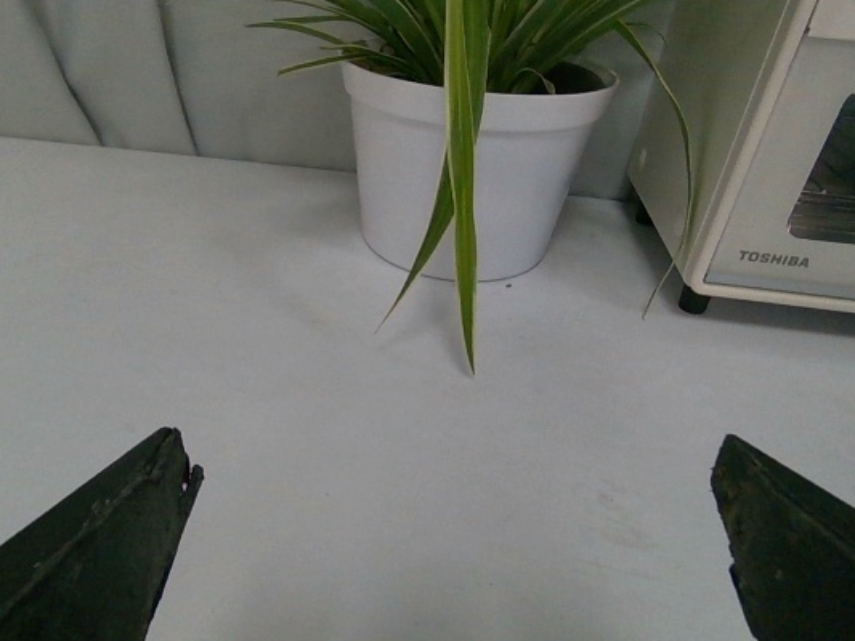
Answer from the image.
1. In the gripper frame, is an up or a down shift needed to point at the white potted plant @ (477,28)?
Up
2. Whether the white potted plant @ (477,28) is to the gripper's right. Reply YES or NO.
YES
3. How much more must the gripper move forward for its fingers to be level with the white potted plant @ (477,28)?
About 257mm
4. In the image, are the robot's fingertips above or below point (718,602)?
Above
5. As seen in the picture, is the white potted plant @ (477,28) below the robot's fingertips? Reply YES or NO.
NO
